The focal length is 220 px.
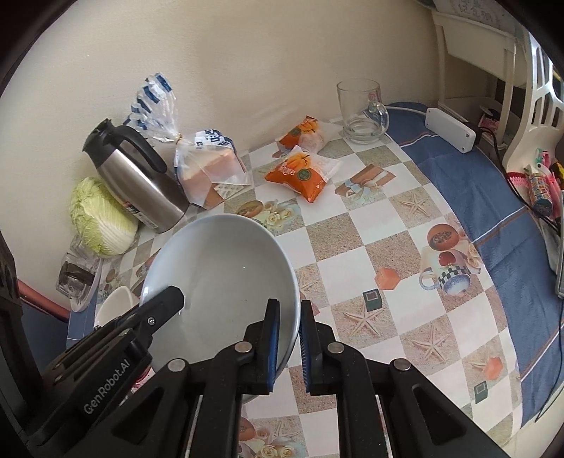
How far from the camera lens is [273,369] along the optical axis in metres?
0.07

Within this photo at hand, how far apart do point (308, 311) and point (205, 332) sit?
0.289 ft

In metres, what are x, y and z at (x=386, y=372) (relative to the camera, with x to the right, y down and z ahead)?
(0.038, 0.047, 0.065)

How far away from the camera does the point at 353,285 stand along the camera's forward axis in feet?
0.82

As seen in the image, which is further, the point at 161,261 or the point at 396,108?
the point at 396,108

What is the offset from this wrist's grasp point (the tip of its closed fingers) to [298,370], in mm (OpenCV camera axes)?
(14, 105, 93)

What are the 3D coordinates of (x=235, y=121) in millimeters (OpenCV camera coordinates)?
(-111, -279, 407)

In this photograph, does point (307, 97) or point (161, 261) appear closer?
point (161, 261)

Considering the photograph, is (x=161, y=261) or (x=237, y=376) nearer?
(x=237, y=376)

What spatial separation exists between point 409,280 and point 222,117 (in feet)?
1.51

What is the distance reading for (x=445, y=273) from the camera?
216mm

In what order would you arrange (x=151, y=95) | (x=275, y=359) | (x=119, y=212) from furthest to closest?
(x=119, y=212) → (x=151, y=95) → (x=275, y=359)

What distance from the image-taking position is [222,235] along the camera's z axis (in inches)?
5.59

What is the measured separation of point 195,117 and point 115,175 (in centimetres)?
20.6

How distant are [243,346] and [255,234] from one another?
7.1cm

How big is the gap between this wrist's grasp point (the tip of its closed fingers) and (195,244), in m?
0.08

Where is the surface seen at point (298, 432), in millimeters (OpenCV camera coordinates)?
(15, 212, 182)

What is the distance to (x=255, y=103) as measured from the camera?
0.38 meters

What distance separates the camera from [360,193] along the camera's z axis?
0.31 meters

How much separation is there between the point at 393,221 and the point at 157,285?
0.28 meters

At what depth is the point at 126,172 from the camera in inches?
11.94

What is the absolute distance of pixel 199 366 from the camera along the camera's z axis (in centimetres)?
6.9

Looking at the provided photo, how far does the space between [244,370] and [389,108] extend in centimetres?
56.2

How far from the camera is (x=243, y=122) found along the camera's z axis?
16.27 inches

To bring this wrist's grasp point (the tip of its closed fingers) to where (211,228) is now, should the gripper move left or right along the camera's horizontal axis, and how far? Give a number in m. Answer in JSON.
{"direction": "left", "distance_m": 0.051}

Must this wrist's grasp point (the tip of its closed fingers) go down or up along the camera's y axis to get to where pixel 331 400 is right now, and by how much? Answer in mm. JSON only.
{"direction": "down", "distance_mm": 132}

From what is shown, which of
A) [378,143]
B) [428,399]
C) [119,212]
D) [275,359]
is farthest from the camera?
[119,212]
